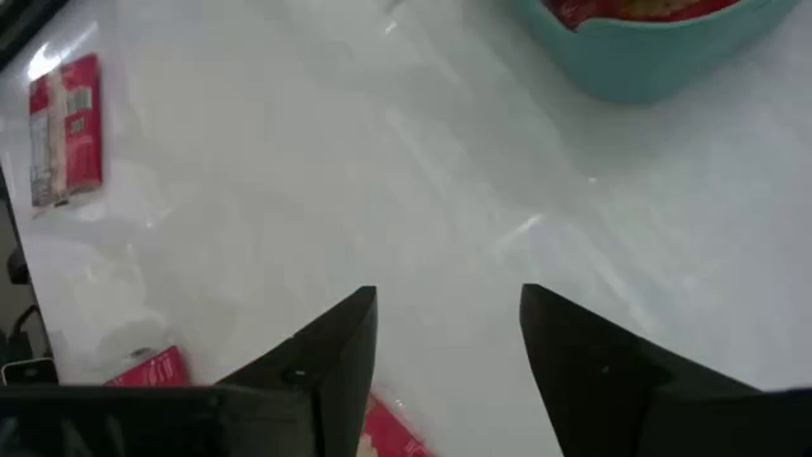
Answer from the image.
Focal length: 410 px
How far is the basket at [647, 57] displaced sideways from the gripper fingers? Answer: 4.3 inches right
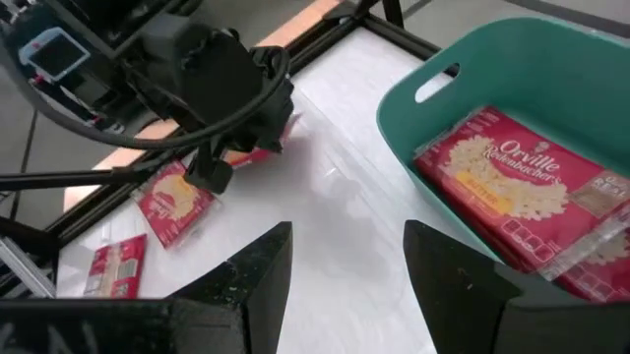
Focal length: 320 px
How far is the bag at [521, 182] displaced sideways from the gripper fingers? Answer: 7.1 inches right
